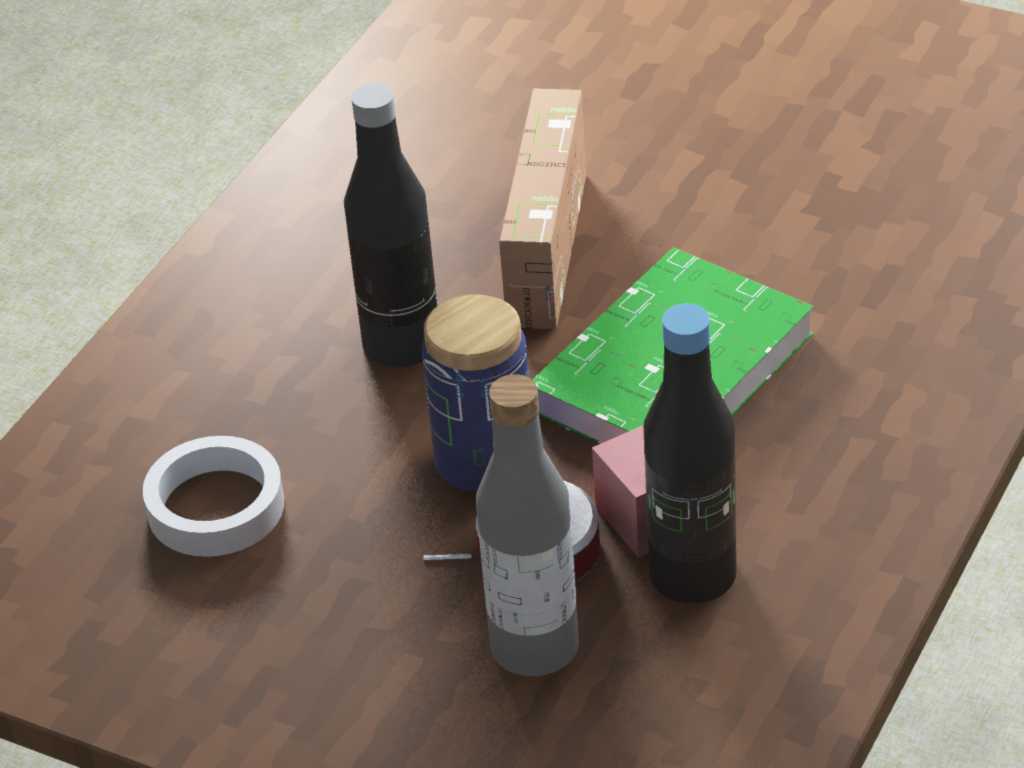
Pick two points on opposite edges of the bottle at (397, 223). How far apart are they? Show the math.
Actual size ~ 5.9 cm
Opposite edges: (347, 230), (427, 220)
Size in the image = sqrt((427 - 347)**2 + (230 - 220)**2) = 81 px
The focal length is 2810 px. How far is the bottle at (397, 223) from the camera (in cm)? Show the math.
Distance = focal length * actual size / size in the image = 2810 * 5.9 / 81 = 204.7 cm
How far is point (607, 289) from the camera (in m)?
2.162
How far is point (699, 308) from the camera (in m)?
1.786
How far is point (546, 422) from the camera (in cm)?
205.5
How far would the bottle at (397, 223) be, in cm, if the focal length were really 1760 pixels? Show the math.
Distance = focal length * actual size / size in the image = 1760 * 5.9 / 81 = 128.2 cm
